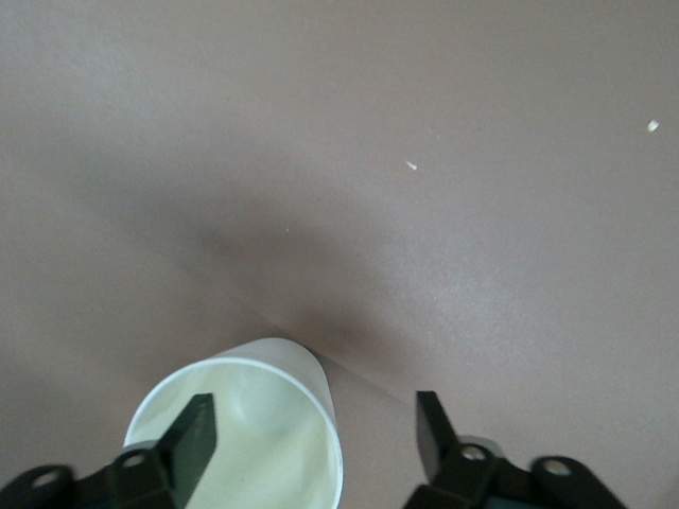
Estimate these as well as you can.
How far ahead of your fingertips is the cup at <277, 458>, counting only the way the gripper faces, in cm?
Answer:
3.1 cm.
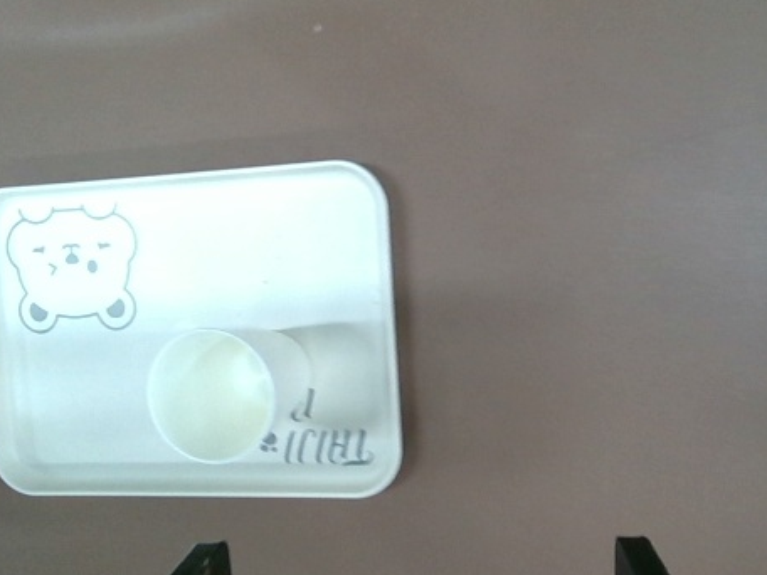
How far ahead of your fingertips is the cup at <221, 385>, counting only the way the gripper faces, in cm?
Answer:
26.5 cm.
